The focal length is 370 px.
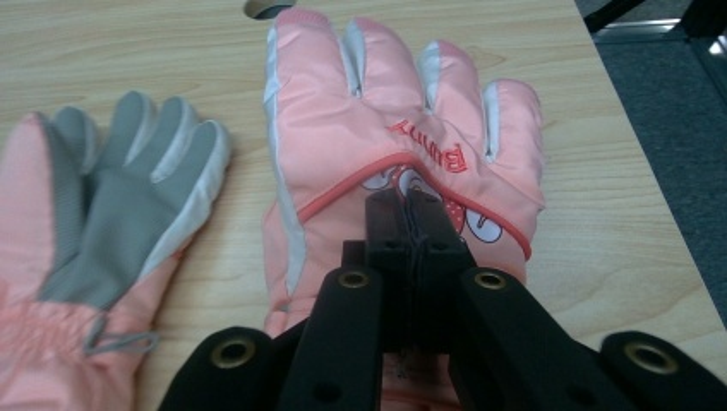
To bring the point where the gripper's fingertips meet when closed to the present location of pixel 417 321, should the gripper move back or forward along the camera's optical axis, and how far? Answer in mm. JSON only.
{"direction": "back", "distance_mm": 32}

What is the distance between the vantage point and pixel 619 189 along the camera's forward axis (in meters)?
0.201

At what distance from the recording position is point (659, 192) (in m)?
0.197

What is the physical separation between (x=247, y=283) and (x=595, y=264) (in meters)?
0.177

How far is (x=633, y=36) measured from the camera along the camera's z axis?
3.563 ft

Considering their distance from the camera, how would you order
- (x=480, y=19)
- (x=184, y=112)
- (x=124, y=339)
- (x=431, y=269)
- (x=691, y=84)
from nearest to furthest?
1. (x=431, y=269)
2. (x=124, y=339)
3. (x=184, y=112)
4. (x=480, y=19)
5. (x=691, y=84)

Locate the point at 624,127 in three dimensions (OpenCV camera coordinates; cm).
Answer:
(15.6, -4.6, 22.0)

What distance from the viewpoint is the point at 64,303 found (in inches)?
6.36

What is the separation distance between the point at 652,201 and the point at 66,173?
305 millimetres

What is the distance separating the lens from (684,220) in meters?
0.799

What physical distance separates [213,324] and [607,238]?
0.205 metres

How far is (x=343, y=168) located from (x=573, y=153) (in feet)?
0.538

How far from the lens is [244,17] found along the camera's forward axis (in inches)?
12.98

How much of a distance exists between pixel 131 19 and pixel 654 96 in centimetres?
116.7

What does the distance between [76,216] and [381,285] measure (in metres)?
0.186

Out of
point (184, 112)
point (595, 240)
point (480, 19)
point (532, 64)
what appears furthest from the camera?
point (480, 19)

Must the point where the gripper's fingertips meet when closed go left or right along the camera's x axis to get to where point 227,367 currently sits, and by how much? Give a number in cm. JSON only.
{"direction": "left", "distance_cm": 2.8}

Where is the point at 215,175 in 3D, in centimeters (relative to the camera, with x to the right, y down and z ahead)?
(-8.6, -1.7, 21.6)

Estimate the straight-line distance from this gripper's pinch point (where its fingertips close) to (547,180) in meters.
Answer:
0.137

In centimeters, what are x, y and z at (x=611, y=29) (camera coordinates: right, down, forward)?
(74.6, -52.7, 111.0)

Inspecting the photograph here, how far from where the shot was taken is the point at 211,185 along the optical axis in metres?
0.214

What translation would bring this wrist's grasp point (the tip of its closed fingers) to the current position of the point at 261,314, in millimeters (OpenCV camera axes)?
(-61, 49, 77)

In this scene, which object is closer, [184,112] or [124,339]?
[124,339]

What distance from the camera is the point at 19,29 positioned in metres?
0.367

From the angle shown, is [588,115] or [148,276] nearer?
[148,276]

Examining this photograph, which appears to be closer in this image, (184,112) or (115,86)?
(184,112)

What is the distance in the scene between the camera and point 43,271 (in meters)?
0.174
